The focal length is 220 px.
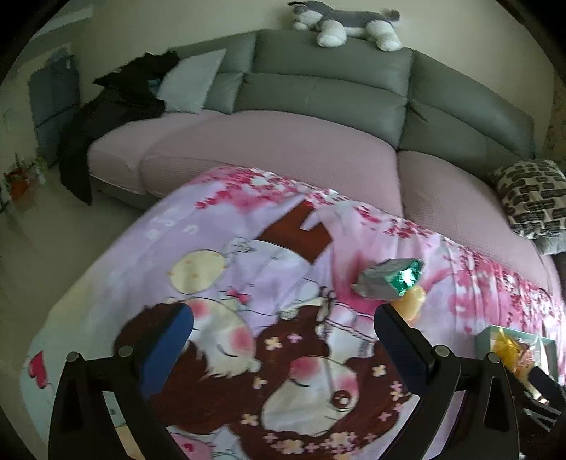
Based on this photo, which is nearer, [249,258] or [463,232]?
[249,258]

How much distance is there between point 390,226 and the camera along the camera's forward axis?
320 mm

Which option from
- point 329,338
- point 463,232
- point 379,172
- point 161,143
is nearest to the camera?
point 329,338

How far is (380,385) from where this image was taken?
0.524 feet

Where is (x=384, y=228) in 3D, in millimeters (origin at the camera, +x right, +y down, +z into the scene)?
(161, -23, 314)

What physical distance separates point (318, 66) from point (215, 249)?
956 millimetres

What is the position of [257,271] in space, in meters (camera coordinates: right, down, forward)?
(-0.027, 0.031, 0.236)

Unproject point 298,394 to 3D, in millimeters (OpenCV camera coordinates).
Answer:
(14, 132, 157)

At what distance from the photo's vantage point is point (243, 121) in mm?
680

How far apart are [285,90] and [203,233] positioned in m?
0.855

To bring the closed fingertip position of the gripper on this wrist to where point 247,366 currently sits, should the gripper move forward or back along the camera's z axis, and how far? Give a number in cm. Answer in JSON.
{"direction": "forward", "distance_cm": 4.0}

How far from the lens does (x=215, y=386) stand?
0.504 ft

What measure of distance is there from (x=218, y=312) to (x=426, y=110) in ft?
3.330

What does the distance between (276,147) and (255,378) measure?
0.513 meters

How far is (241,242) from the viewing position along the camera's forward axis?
0.264m

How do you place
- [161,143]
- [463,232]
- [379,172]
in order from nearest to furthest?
[463,232], [379,172], [161,143]

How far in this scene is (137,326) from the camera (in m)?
0.175

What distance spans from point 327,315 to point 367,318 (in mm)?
46

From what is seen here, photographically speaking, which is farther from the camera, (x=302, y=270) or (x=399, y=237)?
(x=399, y=237)

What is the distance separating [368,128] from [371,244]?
0.695 metres

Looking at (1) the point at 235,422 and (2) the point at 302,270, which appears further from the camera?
(2) the point at 302,270

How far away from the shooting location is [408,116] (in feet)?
2.259

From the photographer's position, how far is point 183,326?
0.305 feet

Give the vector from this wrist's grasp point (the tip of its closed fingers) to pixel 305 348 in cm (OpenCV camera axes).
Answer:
(2.2, 6.4, 5.8)

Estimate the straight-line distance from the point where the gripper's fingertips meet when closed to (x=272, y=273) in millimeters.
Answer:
106

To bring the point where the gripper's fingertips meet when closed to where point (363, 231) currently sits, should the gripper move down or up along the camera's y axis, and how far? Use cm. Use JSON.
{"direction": "up", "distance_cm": 5.1}

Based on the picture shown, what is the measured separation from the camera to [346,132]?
2.232ft
